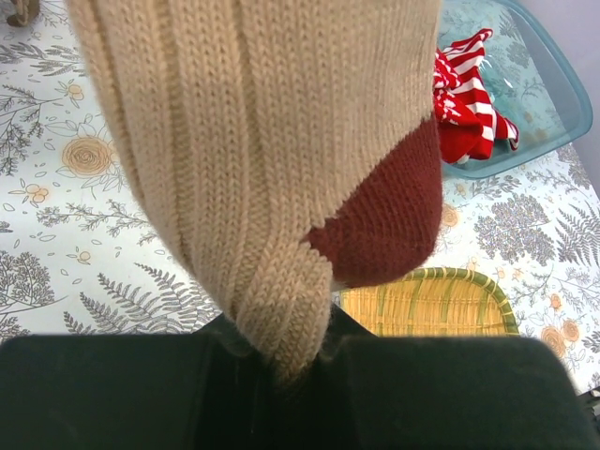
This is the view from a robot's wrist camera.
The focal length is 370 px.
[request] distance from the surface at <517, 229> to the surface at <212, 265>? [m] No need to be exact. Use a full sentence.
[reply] The real-world distance between the surface at <517, 229> and the surface at <212, 265> is approximately 0.54 m.
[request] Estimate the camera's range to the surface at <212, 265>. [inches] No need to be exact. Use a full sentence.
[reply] Measured from the camera, the surface at <212, 265> is 3 in away.
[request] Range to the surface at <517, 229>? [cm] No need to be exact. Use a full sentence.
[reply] Looking through the camera, the surface at <517, 229> is about 50 cm away.
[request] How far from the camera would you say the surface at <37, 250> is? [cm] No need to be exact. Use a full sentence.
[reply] The range from the camera to the surface at <37, 250> is 29 cm.
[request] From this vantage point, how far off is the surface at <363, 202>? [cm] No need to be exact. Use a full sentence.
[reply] The distance between the lens and the surface at <363, 202> is 7 cm.
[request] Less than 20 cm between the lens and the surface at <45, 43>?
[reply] No
